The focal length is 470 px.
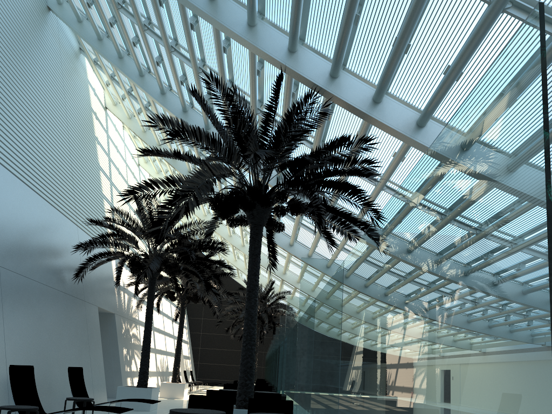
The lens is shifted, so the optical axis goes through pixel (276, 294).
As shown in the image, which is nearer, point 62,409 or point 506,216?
point 506,216

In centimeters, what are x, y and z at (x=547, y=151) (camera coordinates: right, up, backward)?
(92, 48, -159)

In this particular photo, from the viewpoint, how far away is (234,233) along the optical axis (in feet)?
91.1

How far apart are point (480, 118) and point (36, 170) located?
43.8 ft

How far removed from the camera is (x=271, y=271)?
27045 mm

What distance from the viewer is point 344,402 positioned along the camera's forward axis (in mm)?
4946

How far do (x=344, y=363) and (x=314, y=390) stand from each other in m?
0.49

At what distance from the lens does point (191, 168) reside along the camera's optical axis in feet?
69.6

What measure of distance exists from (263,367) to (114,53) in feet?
89.6

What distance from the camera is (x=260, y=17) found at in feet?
30.5

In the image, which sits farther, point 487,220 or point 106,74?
point 106,74

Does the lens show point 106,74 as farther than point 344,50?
Yes

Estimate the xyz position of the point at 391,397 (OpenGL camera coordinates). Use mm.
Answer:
(789, -700, -3208)

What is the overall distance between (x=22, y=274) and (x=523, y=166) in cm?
1170

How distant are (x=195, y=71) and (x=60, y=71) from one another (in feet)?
22.2

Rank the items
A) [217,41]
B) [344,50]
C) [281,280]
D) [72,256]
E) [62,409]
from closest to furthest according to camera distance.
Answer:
[344,50], [217,41], [62,409], [72,256], [281,280]

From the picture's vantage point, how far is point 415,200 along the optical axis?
2.96 meters

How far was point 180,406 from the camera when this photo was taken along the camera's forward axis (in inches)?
630

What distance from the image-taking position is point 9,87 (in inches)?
471

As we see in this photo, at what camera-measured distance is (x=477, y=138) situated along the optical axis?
2.12m

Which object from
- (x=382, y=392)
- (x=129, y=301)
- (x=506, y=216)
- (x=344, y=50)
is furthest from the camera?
(x=129, y=301)

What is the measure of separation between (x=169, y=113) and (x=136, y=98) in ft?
13.9

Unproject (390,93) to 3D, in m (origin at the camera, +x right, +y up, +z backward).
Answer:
(2.21, 3.90, -9.13)
